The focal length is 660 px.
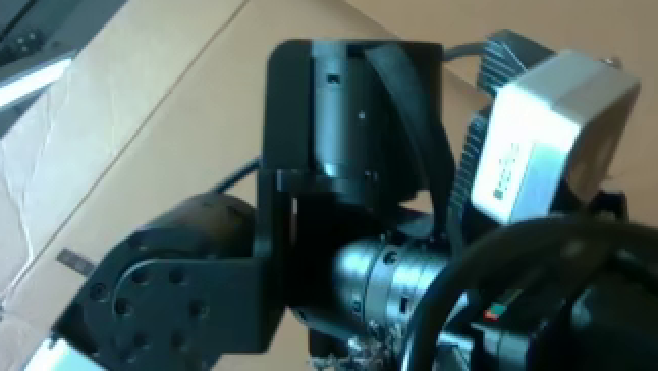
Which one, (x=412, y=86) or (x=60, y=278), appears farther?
(x=60, y=278)

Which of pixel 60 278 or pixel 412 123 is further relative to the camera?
pixel 60 278

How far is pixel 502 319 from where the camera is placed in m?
0.185

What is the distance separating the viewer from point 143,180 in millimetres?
1045

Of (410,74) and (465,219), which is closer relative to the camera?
(465,219)

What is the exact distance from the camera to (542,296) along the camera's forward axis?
0.189 m

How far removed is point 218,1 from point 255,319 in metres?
0.962

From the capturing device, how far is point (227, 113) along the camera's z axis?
108.2 cm

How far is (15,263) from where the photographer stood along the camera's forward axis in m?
1.000

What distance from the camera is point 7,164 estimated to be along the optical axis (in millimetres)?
1034

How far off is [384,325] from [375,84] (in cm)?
8.8

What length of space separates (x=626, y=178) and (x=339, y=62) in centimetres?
86.2

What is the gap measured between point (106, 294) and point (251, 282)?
5.7 centimetres

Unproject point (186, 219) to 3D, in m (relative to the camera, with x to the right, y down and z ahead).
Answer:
(-0.057, 0.013, 0.286)

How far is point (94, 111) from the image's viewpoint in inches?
41.97

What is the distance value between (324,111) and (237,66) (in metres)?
0.881

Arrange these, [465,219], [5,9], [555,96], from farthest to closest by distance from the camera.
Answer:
[5,9]
[465,219]
[555,96]

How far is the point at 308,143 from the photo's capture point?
0.255 m

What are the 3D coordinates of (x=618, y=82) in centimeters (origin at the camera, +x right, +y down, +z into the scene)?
(8.0, -2.8, 17.2)

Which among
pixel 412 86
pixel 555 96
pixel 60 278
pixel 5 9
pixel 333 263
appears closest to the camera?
pixel 555 96

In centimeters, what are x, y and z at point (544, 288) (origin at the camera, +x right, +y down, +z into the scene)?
(6.4, 3.1, 19.2)

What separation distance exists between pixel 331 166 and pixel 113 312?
98mm

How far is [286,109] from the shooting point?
25.8 centimetres
